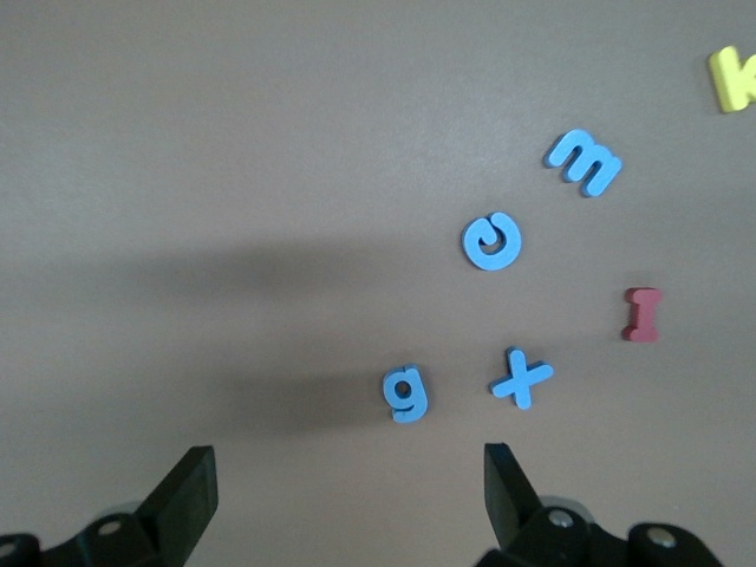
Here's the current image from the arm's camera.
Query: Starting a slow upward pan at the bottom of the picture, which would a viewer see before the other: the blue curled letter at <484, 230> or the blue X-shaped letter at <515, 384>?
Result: the blue X-shaped letter
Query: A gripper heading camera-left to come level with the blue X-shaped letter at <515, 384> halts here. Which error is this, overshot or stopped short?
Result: overshot
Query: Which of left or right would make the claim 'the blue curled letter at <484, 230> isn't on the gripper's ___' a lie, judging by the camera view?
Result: right
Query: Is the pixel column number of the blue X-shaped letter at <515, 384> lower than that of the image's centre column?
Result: no
